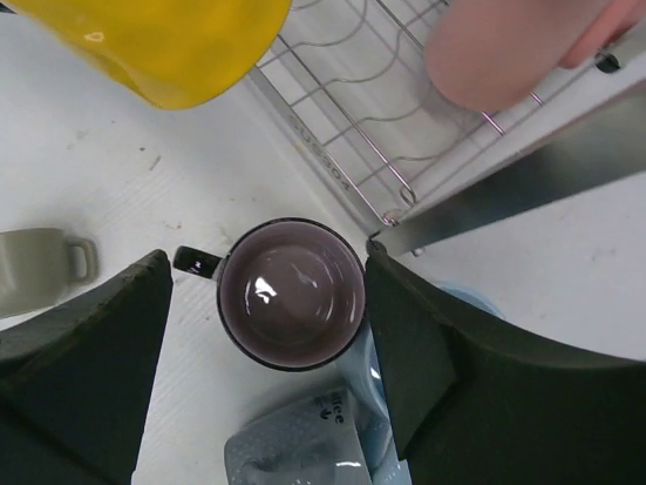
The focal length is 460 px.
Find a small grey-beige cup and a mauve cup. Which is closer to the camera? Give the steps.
Small grey-beige cup: pixel (19, 273), depth: about 30.0 cm
Mauve cup: pixel (290, 280), depth: about 33.8 cm
Comparison: 30.0 < 33.8
Closer to the camera: small grey-beige cup
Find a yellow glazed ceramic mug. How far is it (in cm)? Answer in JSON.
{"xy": [172, 6], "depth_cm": 13.5}
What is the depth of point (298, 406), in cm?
29.7
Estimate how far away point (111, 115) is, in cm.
38.2
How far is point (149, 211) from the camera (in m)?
0.36
